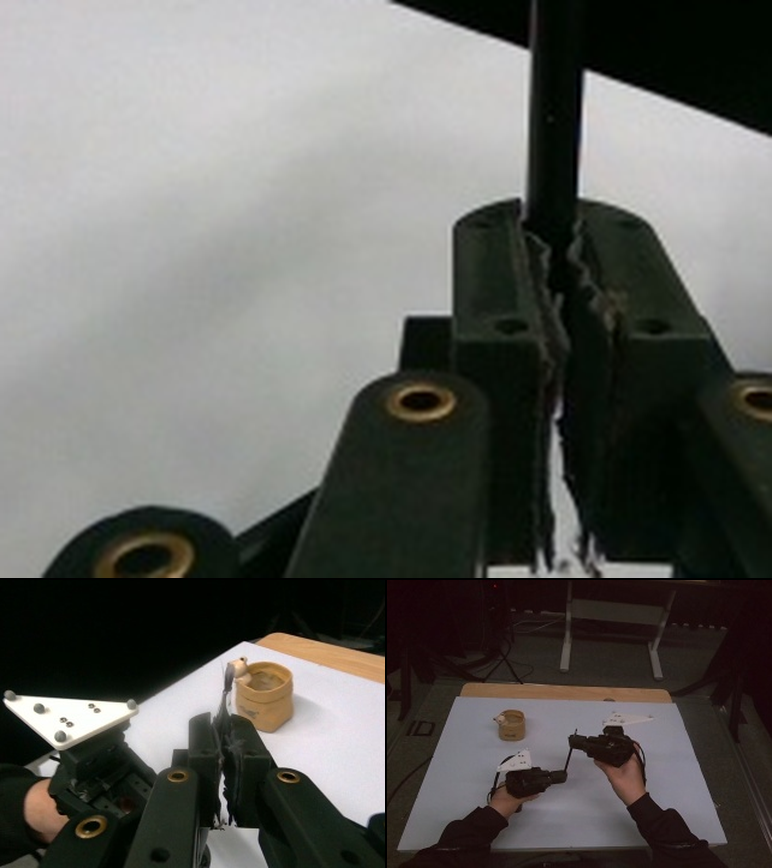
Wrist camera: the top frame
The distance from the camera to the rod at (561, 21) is 3.7 in.
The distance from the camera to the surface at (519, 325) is 3.2 in.
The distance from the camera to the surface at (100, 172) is 12.1 in.
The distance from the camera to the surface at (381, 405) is 2.9 in.
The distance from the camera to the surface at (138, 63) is 15.2 in.
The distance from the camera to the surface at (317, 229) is 12.0 in.
